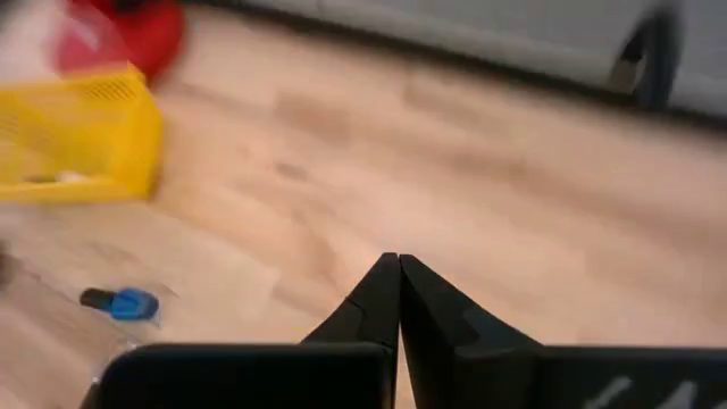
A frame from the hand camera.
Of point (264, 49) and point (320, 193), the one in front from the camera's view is point (320, 193).
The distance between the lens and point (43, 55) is 43.7cm.
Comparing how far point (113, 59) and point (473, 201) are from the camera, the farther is point (113, 59).
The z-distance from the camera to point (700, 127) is 28.4cm.
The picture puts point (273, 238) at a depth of 30.8cm.
